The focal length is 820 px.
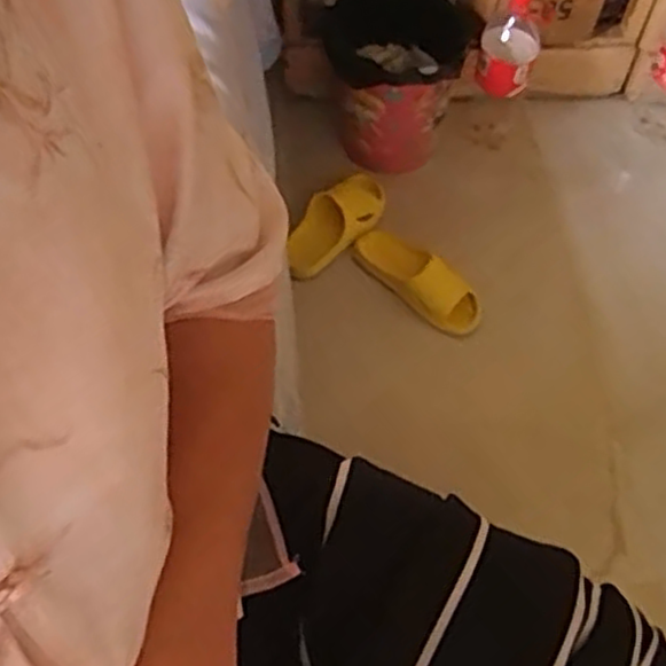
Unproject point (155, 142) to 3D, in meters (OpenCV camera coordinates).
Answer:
(-0.062, -0.068, 0.295)

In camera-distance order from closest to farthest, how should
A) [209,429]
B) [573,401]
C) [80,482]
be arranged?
[80,482]
[209,429]
[573,401]

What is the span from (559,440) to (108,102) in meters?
1.16

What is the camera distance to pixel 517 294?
4.921 feet

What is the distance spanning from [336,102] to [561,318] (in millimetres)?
583

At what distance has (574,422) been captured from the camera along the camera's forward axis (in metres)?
1.32

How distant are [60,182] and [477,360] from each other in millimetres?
1220

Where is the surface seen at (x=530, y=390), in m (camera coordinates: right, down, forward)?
(0.336, 0.096, 1.375)

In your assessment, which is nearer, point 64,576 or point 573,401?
point 64,576

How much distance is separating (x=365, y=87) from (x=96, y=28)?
120.4 cm

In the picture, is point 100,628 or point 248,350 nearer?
point 100,628

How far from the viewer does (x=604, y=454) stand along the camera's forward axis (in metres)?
1.29

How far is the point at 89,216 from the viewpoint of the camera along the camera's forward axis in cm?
26.3

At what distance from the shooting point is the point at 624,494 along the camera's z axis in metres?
1.25

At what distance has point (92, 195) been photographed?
0.866ft

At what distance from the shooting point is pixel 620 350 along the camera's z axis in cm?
141.6

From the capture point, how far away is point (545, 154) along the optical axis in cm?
164.0

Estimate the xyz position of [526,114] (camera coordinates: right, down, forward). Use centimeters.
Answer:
(38.7, -43.4, 160.3)

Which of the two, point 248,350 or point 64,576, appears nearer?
point 64,576

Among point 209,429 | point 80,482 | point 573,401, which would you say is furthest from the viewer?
point 573,401

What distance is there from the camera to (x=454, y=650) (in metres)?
0.69

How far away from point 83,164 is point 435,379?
1.17m

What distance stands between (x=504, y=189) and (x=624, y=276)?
0.940 feet
